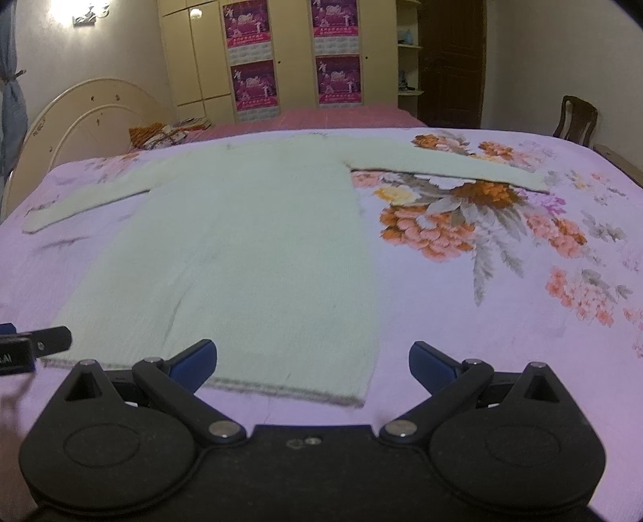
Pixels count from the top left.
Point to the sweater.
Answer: (249,249)
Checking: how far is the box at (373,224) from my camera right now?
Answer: not found
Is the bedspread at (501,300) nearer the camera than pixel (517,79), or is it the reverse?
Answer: the bedspread at (501,300)
